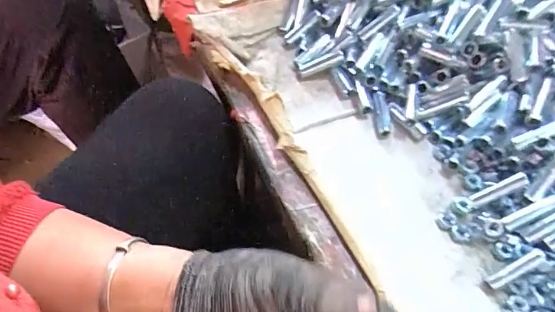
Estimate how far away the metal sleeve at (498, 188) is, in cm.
32.0
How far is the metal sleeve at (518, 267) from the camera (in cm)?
29.4
